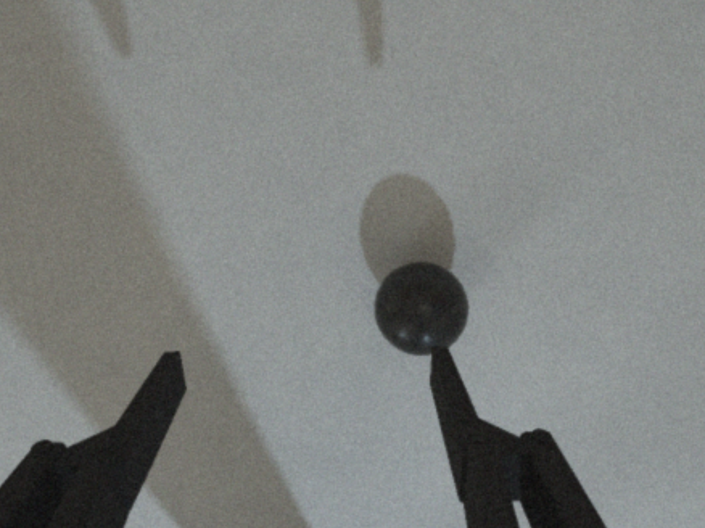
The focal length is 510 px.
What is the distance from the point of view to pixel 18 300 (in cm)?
26.1

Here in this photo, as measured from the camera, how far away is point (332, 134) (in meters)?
0.221

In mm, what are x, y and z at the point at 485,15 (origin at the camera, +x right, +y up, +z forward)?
(52, 97, 199)

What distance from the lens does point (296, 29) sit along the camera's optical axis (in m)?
0.203

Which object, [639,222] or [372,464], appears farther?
[372,464]

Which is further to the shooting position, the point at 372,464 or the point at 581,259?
the point at 372,464

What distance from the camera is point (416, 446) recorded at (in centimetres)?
29.9

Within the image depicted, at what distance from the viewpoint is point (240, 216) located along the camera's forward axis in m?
0.238

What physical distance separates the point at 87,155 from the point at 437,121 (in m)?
0.154

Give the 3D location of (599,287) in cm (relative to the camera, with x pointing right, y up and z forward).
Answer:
(12.1, -1.1, 25.1)

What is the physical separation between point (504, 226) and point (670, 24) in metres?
0.101

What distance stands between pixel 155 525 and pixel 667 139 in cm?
36.5

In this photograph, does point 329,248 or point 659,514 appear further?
point 659,514

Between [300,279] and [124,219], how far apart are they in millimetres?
87

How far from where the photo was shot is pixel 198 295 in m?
0.257

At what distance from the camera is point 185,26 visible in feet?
0.668

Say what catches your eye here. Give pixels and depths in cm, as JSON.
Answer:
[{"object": "ball", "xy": [420, 308], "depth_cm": 21.2}]

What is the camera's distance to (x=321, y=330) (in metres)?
0.265
